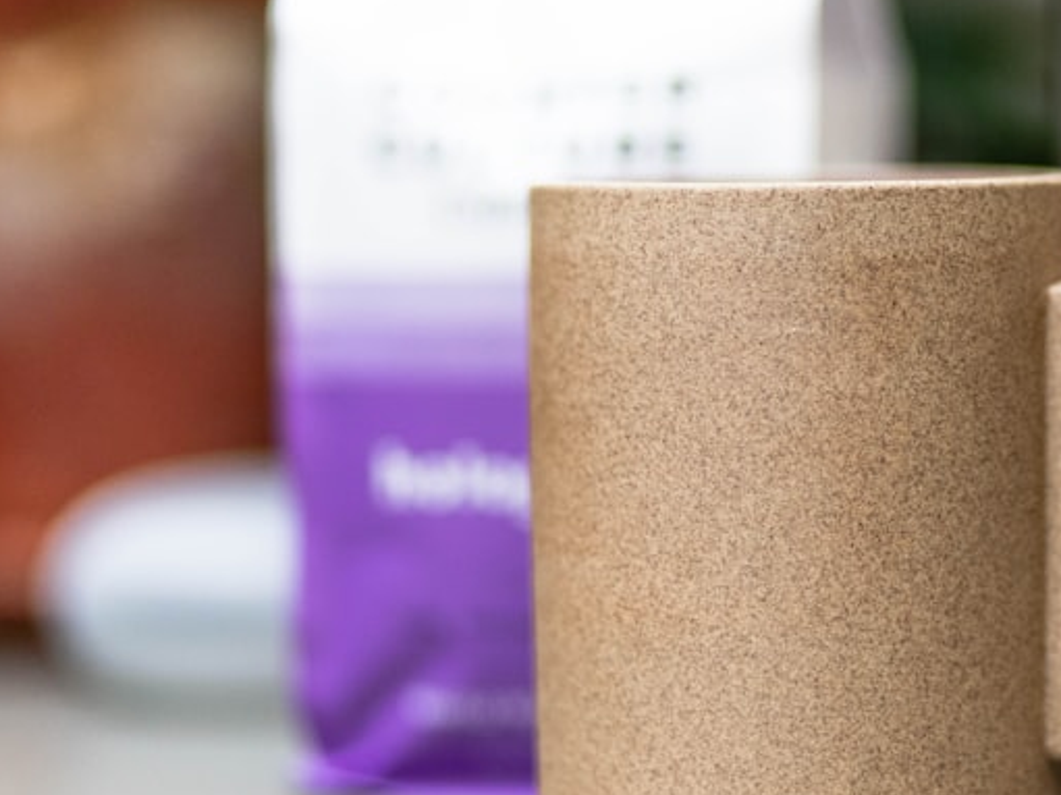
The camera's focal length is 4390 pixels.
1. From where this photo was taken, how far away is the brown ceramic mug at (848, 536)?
The brown ceramic mug at (848, 536) sits about 66.8 cm away.
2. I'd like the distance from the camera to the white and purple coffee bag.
The white and purple coffee bag sits about 77.5 cm away.
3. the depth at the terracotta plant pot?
Estimated at 94.7 cm.
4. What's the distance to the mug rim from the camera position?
68.0 cm, roughly.
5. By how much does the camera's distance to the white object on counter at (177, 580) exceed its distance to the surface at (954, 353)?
21.0 cm farther.
